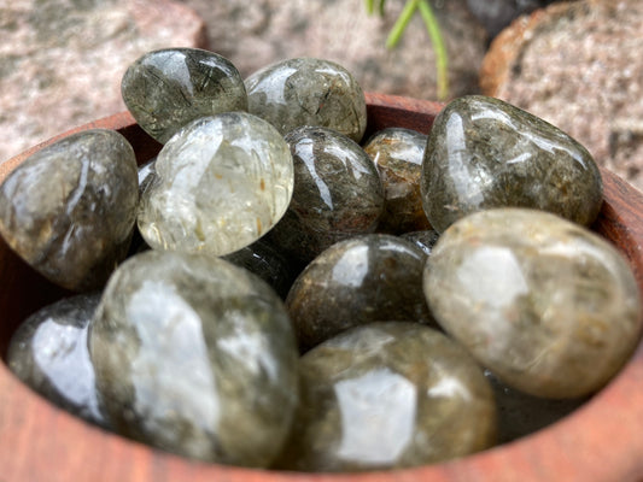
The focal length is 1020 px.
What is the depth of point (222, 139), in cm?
15.5
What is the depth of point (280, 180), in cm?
15.6
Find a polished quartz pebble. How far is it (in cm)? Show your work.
Pixel: (389, 401)
Endpoints: (297, 413), (490, 387)
Apparent size = √((490 - 297)² + (413 - 387)²) = 195 px
Actual size ≈ 2.5 cm
Distance from the camera = focal length × actual size / apparent size = 1020 × 2.5 / 195 = 13.1 cm
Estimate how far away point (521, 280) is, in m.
0.13
